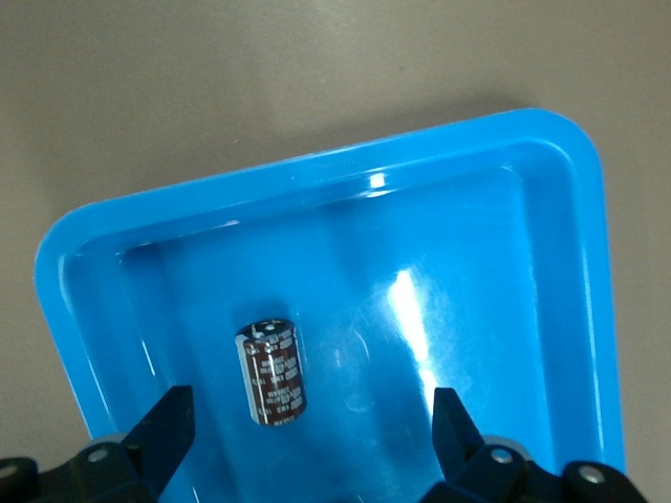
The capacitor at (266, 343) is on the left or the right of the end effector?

left

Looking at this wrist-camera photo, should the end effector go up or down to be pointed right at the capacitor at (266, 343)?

up

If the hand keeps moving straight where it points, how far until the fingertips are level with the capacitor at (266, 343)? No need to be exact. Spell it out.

three centimetres

